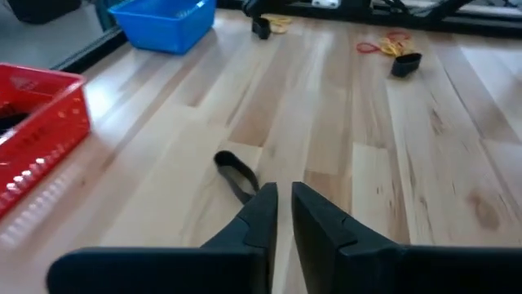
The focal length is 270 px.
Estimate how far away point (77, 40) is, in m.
2.383
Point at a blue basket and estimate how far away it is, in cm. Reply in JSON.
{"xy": [165, 24], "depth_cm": 36.3}
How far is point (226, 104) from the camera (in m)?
0.317
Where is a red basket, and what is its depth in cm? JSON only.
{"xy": [41, 93], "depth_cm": 26.8}
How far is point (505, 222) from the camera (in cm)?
21.1
